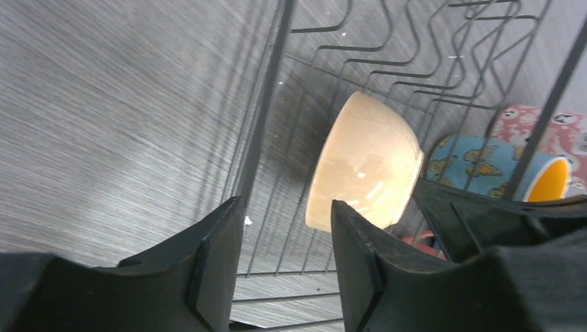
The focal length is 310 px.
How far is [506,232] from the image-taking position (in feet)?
0.72

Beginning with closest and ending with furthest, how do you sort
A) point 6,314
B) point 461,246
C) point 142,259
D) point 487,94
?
1. point 6,314
2. point 142,259
3. point 461,246
4. point 487,94

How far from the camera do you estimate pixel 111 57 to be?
7.81 inches

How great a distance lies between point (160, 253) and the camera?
0.252 ft

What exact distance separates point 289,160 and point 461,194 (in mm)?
144

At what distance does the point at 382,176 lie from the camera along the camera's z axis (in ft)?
0.70

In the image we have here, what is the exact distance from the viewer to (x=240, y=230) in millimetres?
137

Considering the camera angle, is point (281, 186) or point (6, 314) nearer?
point (6, 314)

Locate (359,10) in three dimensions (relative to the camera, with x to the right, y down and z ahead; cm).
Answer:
(5.8, -13.7, 27.2)

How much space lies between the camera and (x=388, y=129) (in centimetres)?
21.8

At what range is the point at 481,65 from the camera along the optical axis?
37.6 cm

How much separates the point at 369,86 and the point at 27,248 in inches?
12.07

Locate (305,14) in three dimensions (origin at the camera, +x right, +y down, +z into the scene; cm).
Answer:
(0.9, -12.3, 25.0)

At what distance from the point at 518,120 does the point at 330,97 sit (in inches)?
10.89

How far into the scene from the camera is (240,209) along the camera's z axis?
13.4cm

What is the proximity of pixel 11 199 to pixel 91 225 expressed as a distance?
4.9 cm

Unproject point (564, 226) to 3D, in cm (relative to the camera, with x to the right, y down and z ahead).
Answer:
(17.5, 3.9, 20.0)

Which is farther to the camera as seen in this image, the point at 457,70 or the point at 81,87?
the point at 457,70

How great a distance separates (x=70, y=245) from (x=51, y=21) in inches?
5.93

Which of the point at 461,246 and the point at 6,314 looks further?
the point at 461,246

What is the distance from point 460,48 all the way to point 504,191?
0.16 metres

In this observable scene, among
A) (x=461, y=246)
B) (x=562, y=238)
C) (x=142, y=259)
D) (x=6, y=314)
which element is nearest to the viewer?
(x=6, y=314)

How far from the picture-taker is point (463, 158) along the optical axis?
1.129ft
